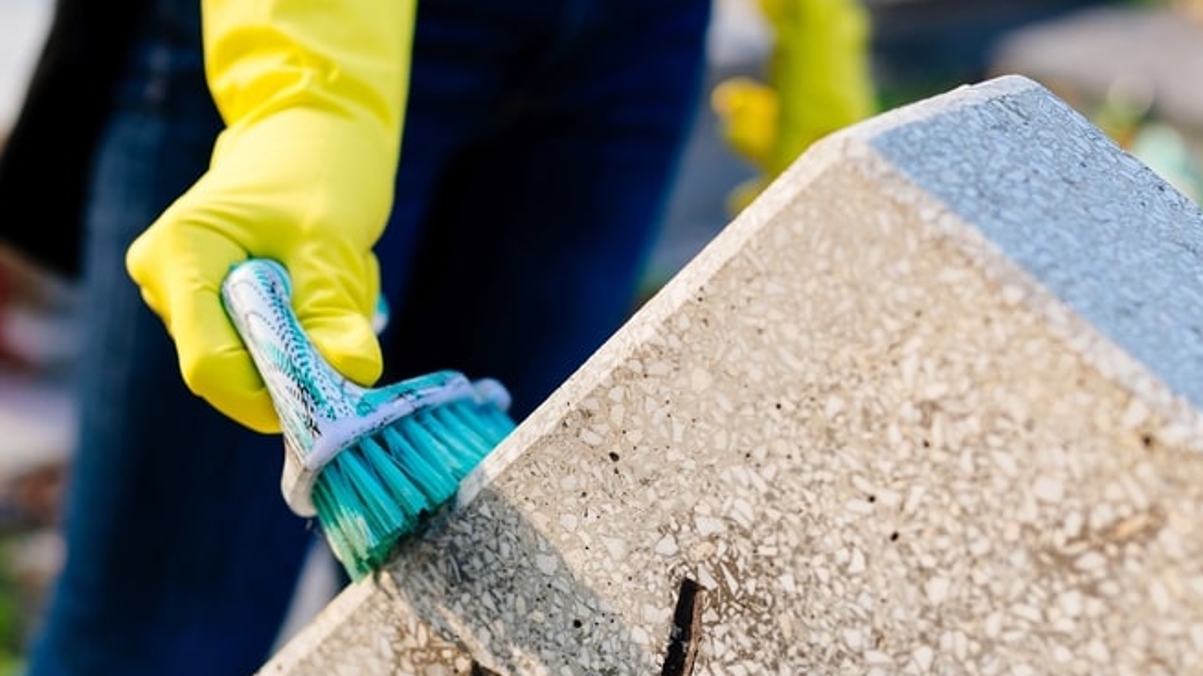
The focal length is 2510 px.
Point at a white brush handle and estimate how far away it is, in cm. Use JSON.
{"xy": [285, 353], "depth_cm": 91.4}
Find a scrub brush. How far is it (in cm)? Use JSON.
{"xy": [360, 428], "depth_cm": 91.0}
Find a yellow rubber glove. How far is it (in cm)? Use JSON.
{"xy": [294, 123], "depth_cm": 99.2}
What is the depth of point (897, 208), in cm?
82.4
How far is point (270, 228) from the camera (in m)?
0.960
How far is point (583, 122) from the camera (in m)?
1.227
